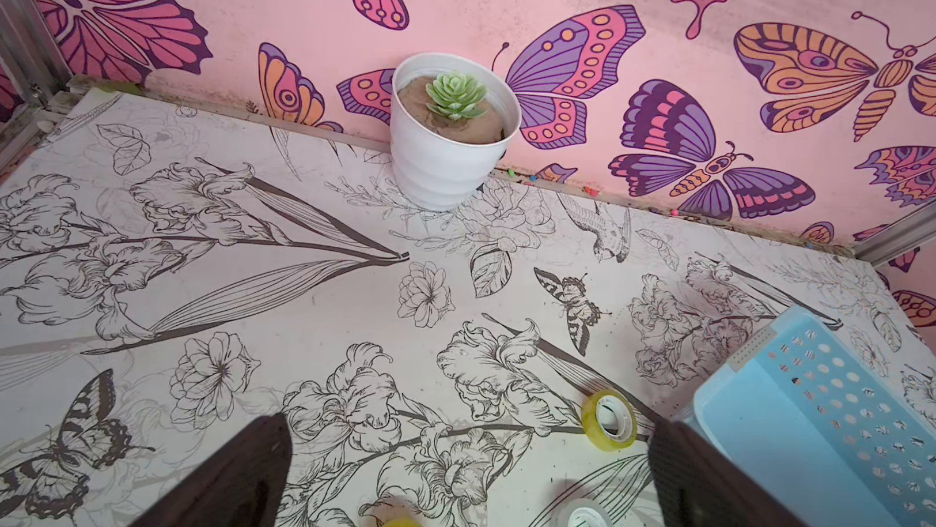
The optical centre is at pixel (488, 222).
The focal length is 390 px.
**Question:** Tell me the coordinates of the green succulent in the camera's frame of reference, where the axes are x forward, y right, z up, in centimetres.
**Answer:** [37.3, -1.4, 11.6]

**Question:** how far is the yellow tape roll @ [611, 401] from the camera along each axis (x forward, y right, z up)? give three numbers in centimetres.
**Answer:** [35.8, 12.8, -15.7]

